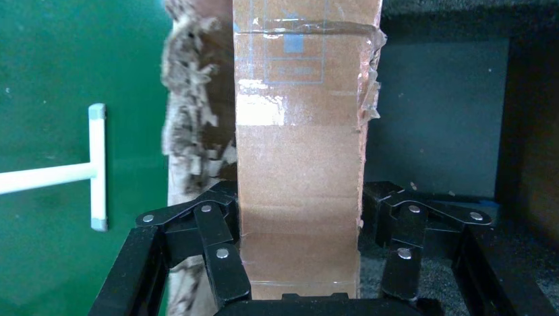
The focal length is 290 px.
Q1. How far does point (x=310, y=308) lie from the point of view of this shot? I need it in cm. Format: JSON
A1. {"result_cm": 7.3}

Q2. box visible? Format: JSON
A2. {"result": true}

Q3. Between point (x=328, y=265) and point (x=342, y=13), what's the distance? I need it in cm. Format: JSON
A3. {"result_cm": 10.8}

